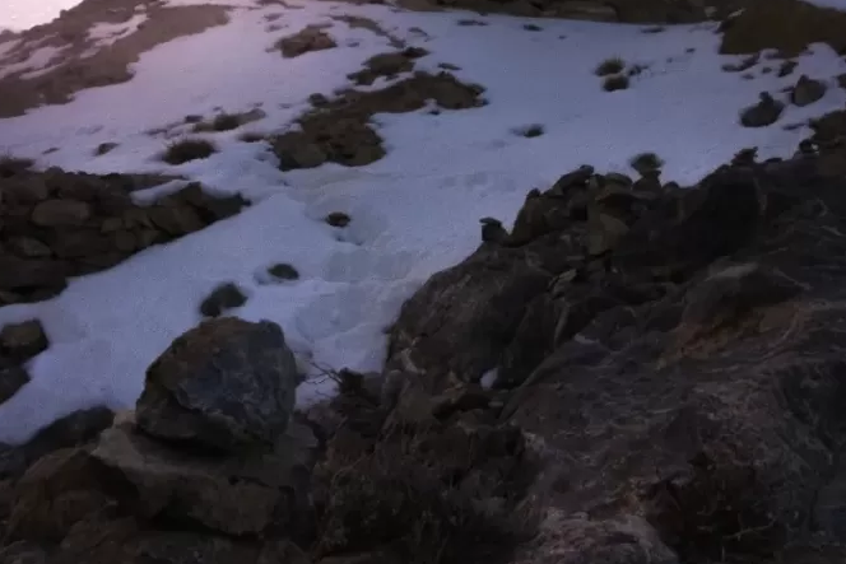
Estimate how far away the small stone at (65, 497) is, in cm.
317.2
